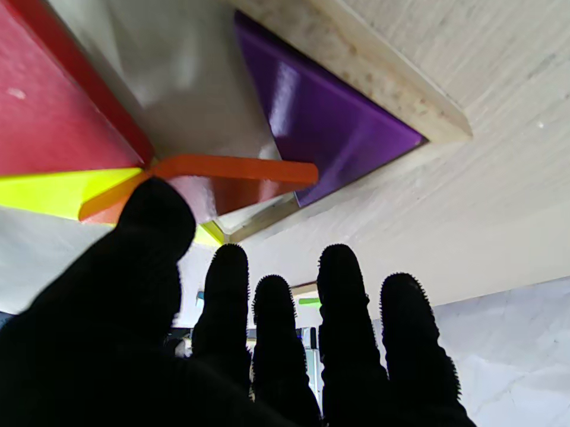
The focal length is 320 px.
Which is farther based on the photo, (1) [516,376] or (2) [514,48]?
(1) [516,376]

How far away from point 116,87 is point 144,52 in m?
0.02

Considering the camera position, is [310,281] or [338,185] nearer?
[338,185]

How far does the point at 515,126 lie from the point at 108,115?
0.14 metres

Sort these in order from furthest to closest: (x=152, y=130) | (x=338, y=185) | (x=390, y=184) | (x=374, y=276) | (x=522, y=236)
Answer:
(x=374, y=276) → (x=522, y=236) → (x=390, y=184) → (x=338, y=185) → (x=152, y=130)

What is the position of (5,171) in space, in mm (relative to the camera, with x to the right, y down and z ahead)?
(-101, -15, 119)

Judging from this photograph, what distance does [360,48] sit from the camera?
78 mm

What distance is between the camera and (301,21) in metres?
0.07

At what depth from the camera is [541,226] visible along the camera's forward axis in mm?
206

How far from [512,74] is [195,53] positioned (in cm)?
9.3

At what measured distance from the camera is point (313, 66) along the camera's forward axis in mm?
82

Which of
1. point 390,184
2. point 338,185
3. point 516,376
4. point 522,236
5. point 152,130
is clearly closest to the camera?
point 152,130

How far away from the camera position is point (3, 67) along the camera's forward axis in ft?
0.26

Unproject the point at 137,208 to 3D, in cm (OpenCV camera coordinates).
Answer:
(-4.1, -0.1, 9.0)

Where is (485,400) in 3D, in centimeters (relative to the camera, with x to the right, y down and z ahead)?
(30.9, 28.7, 48.0)

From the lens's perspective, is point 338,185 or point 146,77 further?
point 338,185

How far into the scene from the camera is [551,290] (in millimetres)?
411

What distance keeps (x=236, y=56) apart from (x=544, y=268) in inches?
13.94

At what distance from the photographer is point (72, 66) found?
0.08 metres

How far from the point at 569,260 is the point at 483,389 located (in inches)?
12.50

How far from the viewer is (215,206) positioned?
0.426 ft

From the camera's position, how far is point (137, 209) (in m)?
0.09
